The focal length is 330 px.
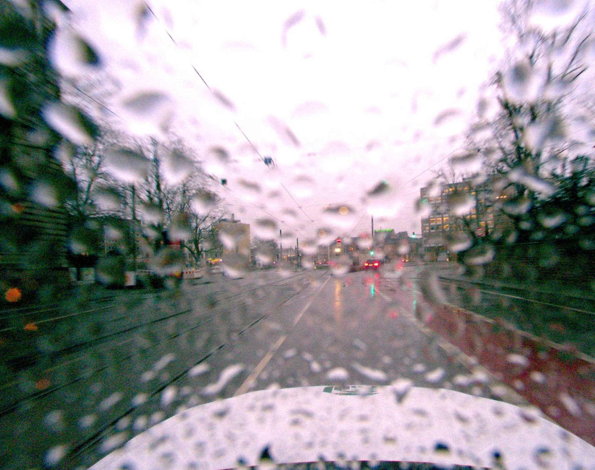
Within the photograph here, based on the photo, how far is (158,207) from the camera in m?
26.2

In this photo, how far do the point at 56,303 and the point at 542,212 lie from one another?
28390 millimetres

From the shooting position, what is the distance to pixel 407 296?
13.3m

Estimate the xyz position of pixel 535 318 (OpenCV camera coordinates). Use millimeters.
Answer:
(5984, 2041, 7375)

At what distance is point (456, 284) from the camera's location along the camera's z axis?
21175 mm

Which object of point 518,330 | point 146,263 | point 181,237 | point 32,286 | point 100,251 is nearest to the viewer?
point 518,330

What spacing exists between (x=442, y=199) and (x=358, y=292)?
17.1 metres

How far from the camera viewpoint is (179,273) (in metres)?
29.0

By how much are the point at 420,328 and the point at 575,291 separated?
402 inches

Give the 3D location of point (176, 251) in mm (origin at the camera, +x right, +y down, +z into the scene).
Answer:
(-9652, 1432, 28982)

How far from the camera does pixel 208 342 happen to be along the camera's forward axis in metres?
6.64

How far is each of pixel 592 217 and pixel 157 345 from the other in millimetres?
23119

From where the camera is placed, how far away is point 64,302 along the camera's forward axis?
651 inches

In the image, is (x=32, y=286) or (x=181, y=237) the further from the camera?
(x=181, y=237)

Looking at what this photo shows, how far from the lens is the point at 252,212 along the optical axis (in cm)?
1459

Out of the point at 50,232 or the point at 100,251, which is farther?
the point at 100,251

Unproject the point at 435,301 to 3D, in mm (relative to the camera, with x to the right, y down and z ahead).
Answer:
(4992, 2353, 11136)

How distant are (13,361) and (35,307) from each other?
10848 millimetres

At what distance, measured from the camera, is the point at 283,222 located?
14753 millimetres

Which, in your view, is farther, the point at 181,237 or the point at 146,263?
the point at 146,263

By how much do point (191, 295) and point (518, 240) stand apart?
36.7 meters

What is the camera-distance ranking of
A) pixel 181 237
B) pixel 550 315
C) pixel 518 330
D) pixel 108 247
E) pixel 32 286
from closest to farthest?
pixel 518 330
pixel 550 315
pixel 32 286
pixel 181 237
pixel 108 247

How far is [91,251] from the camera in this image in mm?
33208
